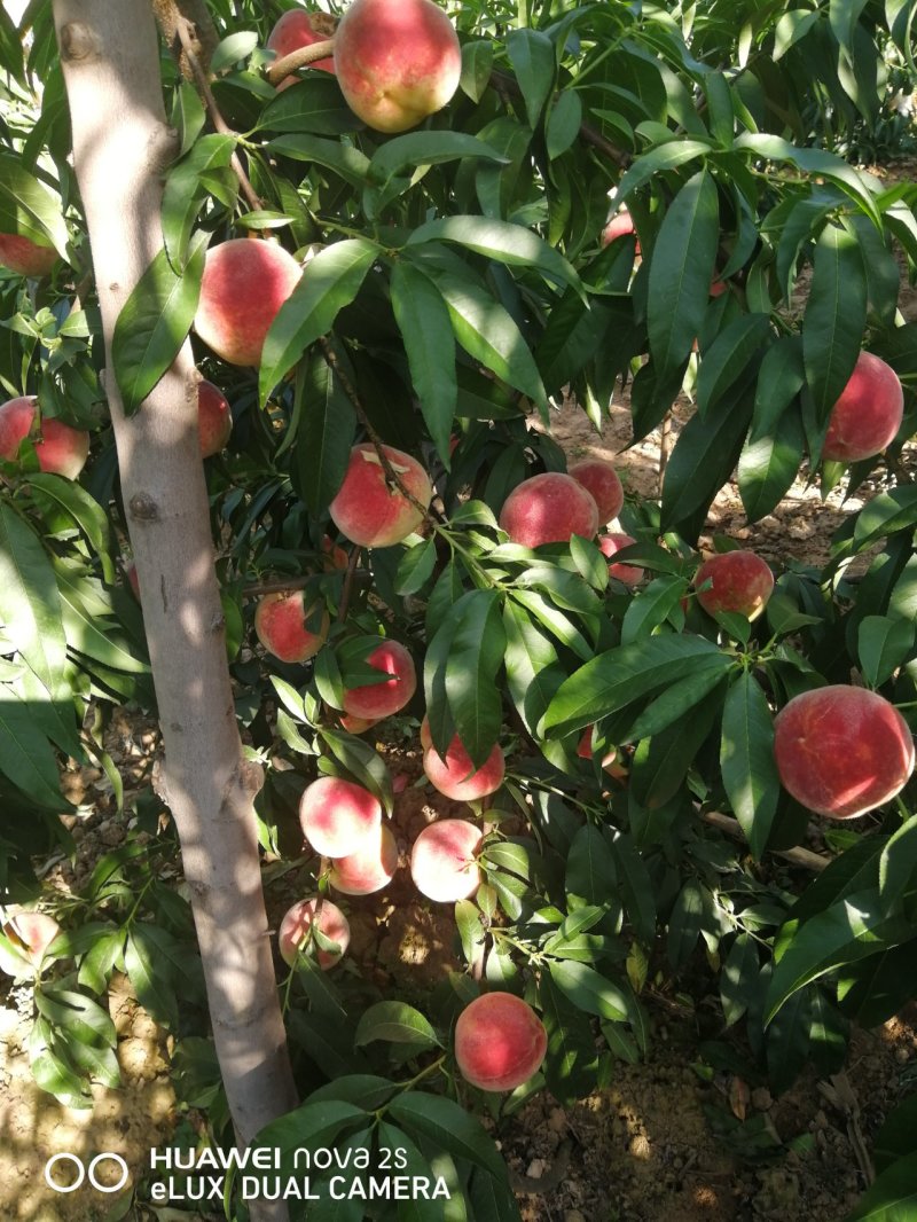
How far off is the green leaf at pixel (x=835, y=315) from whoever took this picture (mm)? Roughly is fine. 742
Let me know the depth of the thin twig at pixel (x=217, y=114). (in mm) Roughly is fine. 788
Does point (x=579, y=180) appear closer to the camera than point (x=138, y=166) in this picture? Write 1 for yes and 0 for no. 0
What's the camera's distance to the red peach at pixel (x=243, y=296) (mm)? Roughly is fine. 782
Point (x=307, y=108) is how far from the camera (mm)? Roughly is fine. 786
